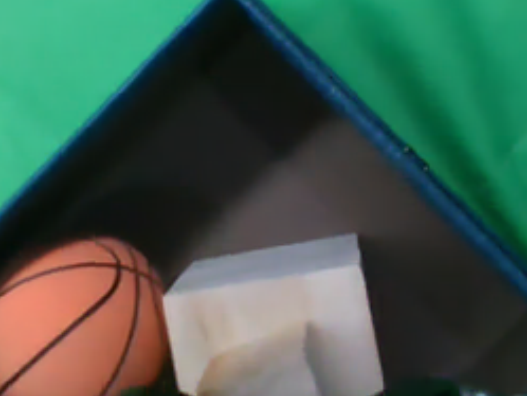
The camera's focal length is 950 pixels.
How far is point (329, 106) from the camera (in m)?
0.330
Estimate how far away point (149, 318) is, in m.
0.285
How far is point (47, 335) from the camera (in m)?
0.274
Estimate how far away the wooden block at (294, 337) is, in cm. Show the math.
Physical size ≈ 5.6 cm
Edge pixels: (174, 358), (370, 324)
Size in pixels = √((370 − 174)² + (358 − 324)²) = 199 px
Depth = focal length × physical size / size in pixels = 950 × 5.6 / 199 = 26.7 cm
